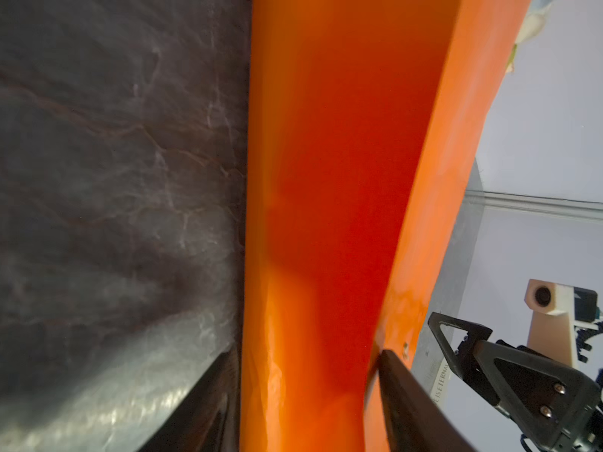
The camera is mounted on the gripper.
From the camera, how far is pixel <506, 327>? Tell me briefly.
Depth: 64.9 centimeters.
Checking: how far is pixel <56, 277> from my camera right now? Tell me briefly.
About 7.3 centimeters.
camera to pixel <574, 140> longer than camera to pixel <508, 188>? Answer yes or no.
no
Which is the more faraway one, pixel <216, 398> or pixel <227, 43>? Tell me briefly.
That's pixel <227, 43>.
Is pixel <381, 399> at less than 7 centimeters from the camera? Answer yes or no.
no
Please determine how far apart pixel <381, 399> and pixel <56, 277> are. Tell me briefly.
Approximately 11.0 centimeters.
